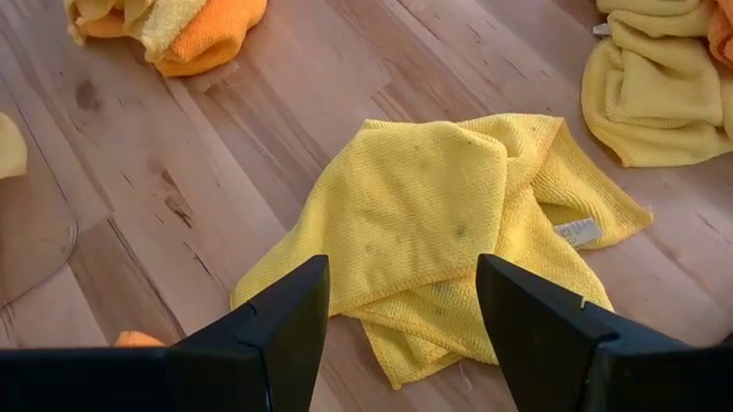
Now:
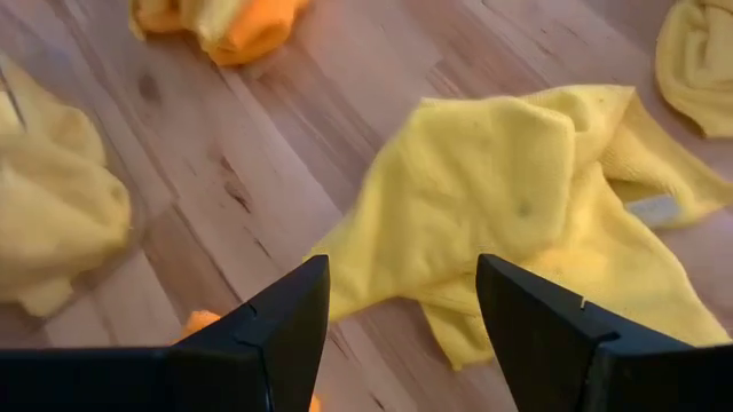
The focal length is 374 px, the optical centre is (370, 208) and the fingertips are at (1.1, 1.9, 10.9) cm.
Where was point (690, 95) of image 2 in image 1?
[610, 128]
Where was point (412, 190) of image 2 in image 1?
[355, 208]
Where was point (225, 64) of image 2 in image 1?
[170, 75]
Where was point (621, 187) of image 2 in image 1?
[550, 210]
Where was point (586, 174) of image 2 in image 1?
[519, 197]
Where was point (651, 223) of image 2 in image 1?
[576, 245]
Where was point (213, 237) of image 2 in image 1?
[150, 253]
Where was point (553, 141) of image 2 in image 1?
[487, 165]
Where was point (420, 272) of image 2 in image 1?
[362, 290]
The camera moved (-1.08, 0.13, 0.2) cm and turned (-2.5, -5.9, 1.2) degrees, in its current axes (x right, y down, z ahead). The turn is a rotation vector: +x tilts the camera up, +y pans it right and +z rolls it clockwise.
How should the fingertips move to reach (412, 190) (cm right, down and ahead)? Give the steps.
Match in image 1: (355, 208)
Lens distortion: small
Corrected for the turn = (355, 208) rotated by (2.5, 5.9, -1.2) degrees = (393, 192)
Disparity in x = 393 - 412 = -19 px
Pixels from centre = 393 - 370 = 23 px
Depth = (focal length * move right - pixels from centre * move ahead) / disparity = (374 * (-1.08) - 23 * 0.2) / (-19) = (-403.92 - 4.6) / (-19) = -408.52 / (-19) = 21.5 cm
Right of the camera = (x - centre x) * depth / focal length = (412 - 370) * 21.5 / 374 = 2.4 cm
Down from the camera = (y - centre y) * depth / focal length = (190 - 208) * 21.5 / 374 = -1.0 cm
Offset = (right, down, depth) - fingertips = (2.4, -1.0, 21.5) - (1.1, 1.9, 10.9) = (1.3, -2.9, 10.6) cm
Would closing now pinch that exact spot? no
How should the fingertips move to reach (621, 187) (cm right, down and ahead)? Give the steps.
Match in image 1: (550, 210)
Lens distortion: small
Corrected for the turn = (550, 210) rotated by (2.5, 5.9, -1.2) degrees = (600, 189)
Disparity in x = 600 - 621 = -21 px
Pixels from centre = 600 - 370 = 230 px
Depth = (focal length * move right - pixels from centre * move ahead) / disparity = (374 * (-1.08) - 230 * 0.2) / (-21) = (-403.92 - 46) / (-21) = -449.92 / (-21) = 21.4 cm
Right of the camera = (x - centre x) * depth / focal length = (621 - 370) * 21.4 / 374 = 14.4 cm
Down from the camera = (y - centre y) * depth / focal length = (187 - 208) * 21.4 / 374 = -1.2 cm
Offset = (right, down, depth) - fingertips = (14.4, -1.2, 21.4) - (1.1, 1.9, 10.9) = (13.3, -3.1, 10.5) cm
Would closing now pinch that exact spot? no
